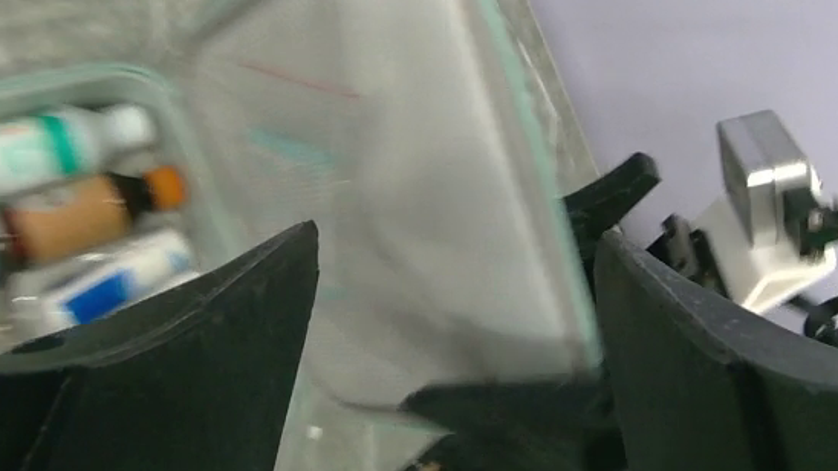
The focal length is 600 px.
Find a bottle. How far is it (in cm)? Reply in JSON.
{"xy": [61, 142], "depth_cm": 35.8}
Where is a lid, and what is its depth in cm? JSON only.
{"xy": [361, 104], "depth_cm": 28.1}
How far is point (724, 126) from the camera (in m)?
0.247
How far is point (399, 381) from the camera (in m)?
0.322
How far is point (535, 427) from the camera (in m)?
0.229
